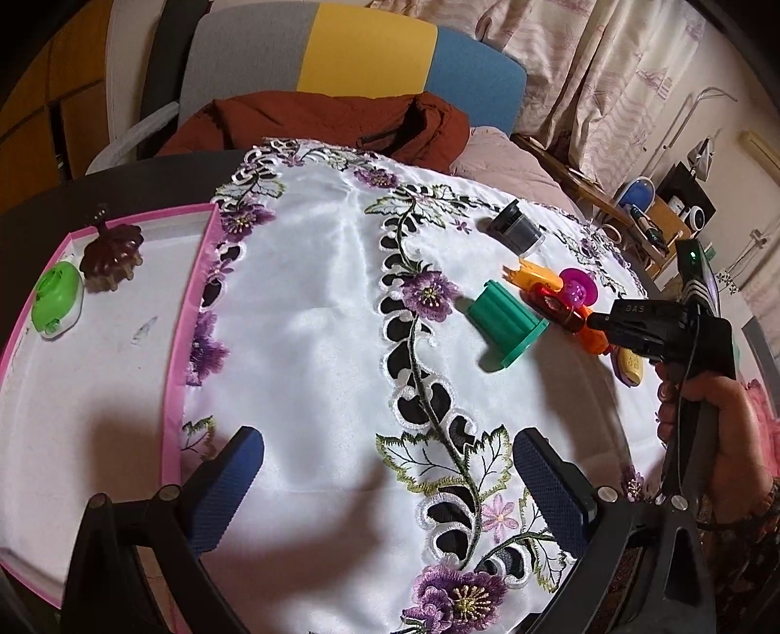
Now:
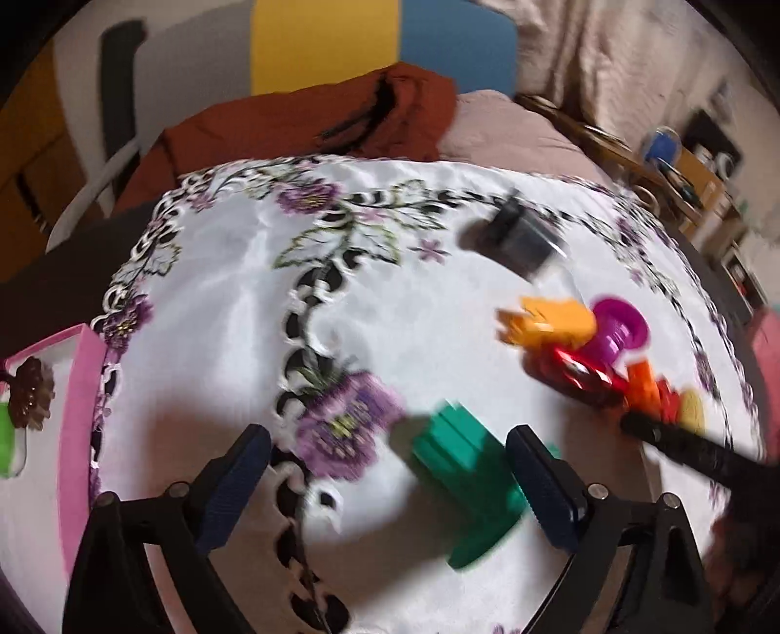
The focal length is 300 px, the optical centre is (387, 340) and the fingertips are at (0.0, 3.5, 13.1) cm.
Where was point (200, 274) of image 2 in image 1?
[310, 203]
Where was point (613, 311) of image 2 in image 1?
[575, 276]
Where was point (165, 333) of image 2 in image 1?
[287, 230]
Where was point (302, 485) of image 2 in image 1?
[410, 318]
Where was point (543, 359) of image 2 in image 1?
[532, 293]
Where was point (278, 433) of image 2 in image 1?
[388, 292]
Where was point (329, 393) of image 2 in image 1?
[419, 277]
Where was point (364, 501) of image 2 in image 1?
[446, 332]
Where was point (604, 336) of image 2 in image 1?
[569, 291]
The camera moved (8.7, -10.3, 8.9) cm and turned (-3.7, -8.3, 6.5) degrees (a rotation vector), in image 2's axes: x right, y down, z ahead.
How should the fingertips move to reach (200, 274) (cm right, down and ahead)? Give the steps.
Match in image 1: (310, 203)
Lens distortion: too large to triangulate
Depth ≈ 19.1 cm
Right of the camera ≈ -14.2 cm
Down from the camera ≈ -5.0 cm
Offset = (right, down, depth) − fingertips = (-14.2, -5.0, 19.1) − (0.0, 3.5, 13.1) = (-14.2, -8.5, 6.0) cm
Between the fingers? no
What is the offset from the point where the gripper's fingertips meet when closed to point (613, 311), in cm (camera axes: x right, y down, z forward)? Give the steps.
Match in image 1: (575, 276)
Lens distortion: too large to triangulate
Depth ≈ 17.3 cm
Right of the camera ≈ 16.5 cm
Down from the camera ≈ -2.2 cm
Offset = (right, down, depth) − fingertips = (16.5, -2.2, 17.3) − (0.0, 3.5, 13.1) = (16.5, -5.7, 4.2) cm
Between the fingers? no
